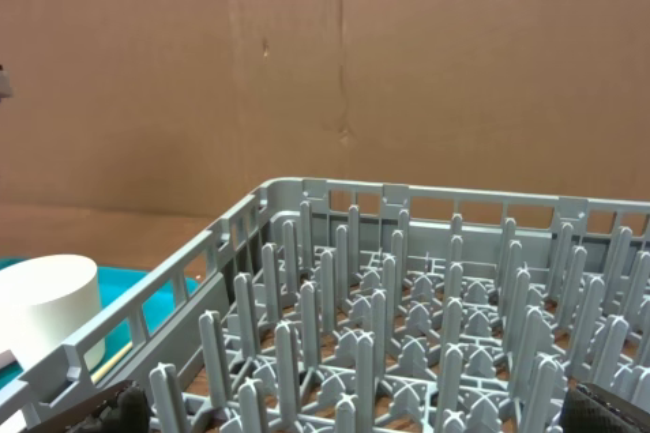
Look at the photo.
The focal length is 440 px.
Along where the gripper points, the separation between its tips and the white cup at column 41, row 301 is 18.7 centimetres.
Compared with the jaws, the white cup at column 41, row 301 is off to the left.
